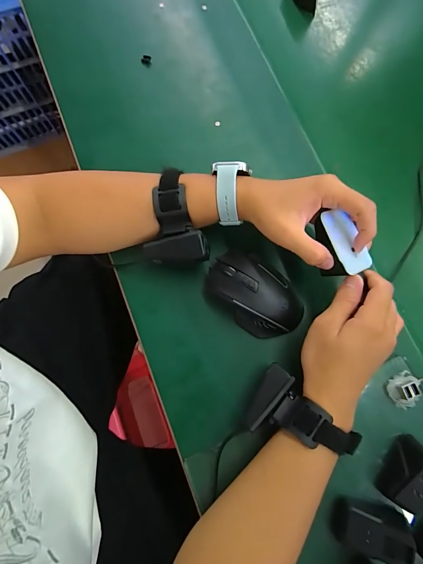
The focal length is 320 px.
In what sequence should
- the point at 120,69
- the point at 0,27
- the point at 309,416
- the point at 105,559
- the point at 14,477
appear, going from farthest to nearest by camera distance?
the point at 0,27 → the point at 120,69 → the point at 105,559 → the point at 14,477 → the point at 309,416

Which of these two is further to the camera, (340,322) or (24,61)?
(24,61)

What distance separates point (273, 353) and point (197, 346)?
0.089 m

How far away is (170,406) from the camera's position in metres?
0.357

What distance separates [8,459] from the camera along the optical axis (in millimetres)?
310

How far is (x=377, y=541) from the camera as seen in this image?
273 mm

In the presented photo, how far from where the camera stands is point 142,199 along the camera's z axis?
13.57 inches

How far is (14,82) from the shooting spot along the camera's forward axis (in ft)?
2.213

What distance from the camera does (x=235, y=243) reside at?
0.391m

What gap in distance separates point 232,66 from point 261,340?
15.49 inches

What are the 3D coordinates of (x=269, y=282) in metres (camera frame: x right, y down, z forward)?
(0.066, 0.001, 0.346)

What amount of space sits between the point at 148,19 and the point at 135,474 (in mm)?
688

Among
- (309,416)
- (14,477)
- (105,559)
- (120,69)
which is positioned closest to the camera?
(309,416)

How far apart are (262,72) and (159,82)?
0.149 metres

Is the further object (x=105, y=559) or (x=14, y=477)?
(x=105, y=559)

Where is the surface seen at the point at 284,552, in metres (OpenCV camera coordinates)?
(0.064, 0.236, 0.265)

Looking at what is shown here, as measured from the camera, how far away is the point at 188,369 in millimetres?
365

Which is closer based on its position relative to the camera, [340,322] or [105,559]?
[340,322]

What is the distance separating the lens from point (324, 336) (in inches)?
11.45

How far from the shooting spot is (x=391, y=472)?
318 mm

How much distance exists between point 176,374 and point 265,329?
0.379 feet

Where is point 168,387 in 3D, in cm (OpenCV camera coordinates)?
(-4.7, 12.1, 36.2)

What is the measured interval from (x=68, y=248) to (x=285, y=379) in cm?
27.7
